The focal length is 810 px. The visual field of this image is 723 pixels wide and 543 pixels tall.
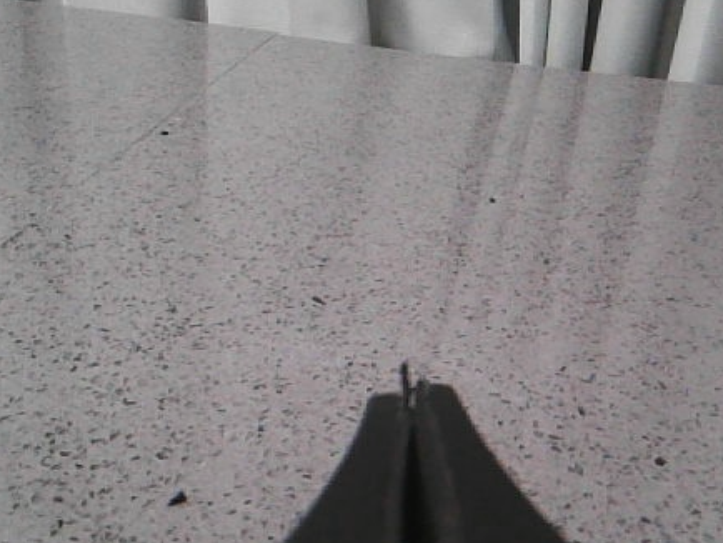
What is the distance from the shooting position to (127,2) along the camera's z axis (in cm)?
63.8

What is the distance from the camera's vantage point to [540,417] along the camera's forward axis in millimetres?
245

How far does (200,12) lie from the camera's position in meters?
0.650

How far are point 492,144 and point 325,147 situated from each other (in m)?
0.093

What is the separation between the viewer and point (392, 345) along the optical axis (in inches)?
10.76

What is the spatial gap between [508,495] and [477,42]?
1.920 ft

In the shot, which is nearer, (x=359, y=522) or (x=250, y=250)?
(x=359, y=522)

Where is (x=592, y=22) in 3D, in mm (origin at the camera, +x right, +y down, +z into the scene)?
(174, -187, 598)

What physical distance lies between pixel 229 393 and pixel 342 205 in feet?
0.451

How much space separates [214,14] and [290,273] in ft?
1.285

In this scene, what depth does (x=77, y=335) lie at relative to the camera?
271 millimetres

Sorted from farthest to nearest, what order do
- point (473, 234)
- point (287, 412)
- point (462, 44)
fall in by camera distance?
point (462, 44), point (473, 234), point (287, 412)

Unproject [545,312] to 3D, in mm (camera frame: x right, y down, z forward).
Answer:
(67, 15, 296)

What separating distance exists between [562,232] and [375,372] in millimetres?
134

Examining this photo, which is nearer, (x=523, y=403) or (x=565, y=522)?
(x=565, y=522)

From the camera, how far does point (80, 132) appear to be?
0.423 metres

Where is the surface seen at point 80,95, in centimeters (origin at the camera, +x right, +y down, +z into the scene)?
(-15.8, -10.0, 47.1)

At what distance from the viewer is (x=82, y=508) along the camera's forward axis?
0.209 metres

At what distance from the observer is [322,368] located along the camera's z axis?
0.261 meters

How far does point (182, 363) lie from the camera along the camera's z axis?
26.1cm

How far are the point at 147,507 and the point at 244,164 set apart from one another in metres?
0.220

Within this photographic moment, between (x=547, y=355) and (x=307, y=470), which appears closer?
(x=307, y=470)

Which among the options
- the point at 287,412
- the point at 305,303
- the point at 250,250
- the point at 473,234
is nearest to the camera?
the point at 287,412
